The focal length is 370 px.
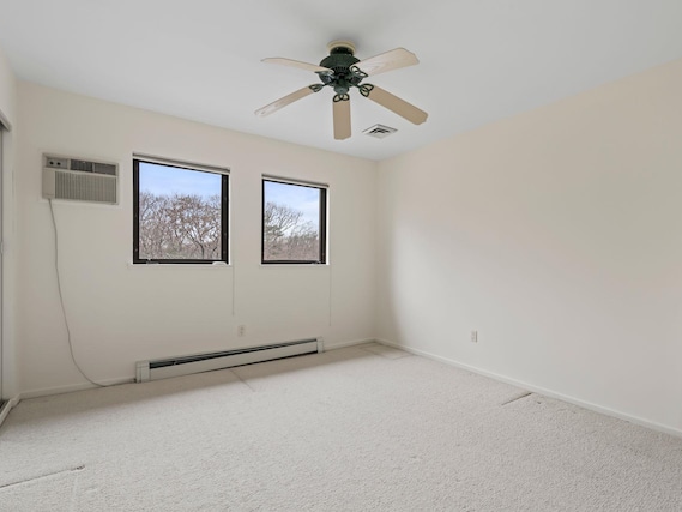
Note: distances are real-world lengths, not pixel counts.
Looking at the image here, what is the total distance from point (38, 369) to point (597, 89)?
15.2ft

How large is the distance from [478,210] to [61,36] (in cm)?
333

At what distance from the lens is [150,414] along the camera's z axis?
258 cm

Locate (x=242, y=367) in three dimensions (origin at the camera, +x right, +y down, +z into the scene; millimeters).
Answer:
(-953, 1088, 3664)

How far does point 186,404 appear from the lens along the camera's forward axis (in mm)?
2752

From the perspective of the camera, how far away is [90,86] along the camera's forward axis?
2.87 metres

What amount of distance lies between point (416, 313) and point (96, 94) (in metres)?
3.58

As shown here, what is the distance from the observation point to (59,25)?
2142mm

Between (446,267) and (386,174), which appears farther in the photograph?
(386,174)

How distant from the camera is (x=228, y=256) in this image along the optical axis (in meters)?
3.77

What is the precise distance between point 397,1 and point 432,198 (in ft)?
7.78

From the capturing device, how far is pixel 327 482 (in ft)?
5.92

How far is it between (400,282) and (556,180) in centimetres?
204

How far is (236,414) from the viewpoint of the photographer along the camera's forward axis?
8.48ft

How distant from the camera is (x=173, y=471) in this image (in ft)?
6.25

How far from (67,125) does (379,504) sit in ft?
11.2

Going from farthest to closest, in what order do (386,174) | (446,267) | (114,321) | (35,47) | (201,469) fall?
(386,174) → (446,267) → (114,321) → (35,47) → (201,469)

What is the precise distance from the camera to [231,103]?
310 centimetres

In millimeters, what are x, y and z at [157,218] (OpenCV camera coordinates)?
(-1678, -341, 3477)

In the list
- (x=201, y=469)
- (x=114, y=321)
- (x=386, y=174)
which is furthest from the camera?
(x=386, y=174)

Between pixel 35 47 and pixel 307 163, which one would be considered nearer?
pixel 35 47

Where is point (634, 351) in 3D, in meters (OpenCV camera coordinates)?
(1.98, 0.65, 2.43)

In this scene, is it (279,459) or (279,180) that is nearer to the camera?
(279,459)
